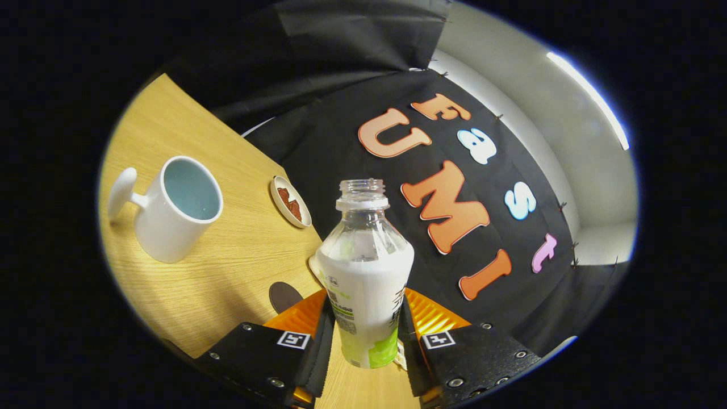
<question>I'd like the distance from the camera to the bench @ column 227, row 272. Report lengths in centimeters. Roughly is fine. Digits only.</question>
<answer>19</answer>
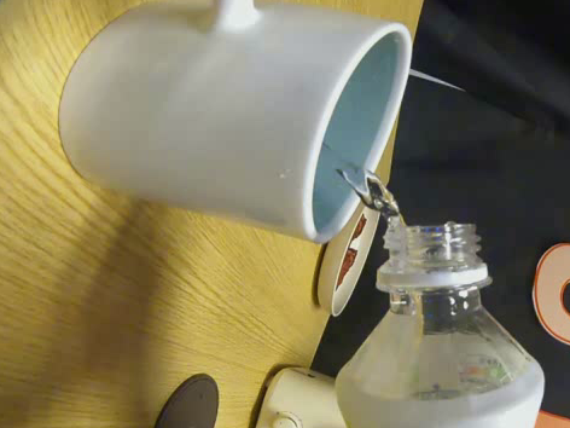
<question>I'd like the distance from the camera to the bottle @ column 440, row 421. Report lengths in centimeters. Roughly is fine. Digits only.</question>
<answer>7</answer>
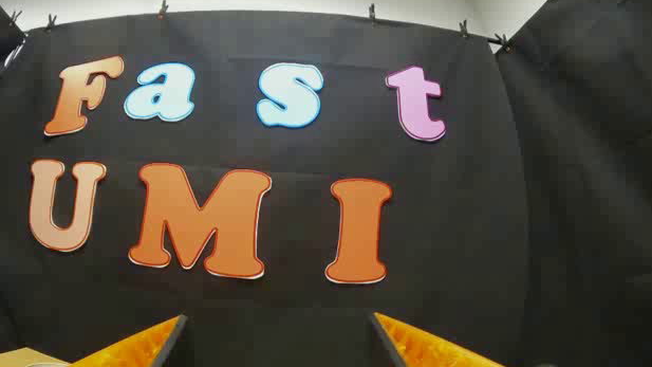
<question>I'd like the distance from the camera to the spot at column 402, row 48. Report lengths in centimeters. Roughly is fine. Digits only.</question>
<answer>110</answer>
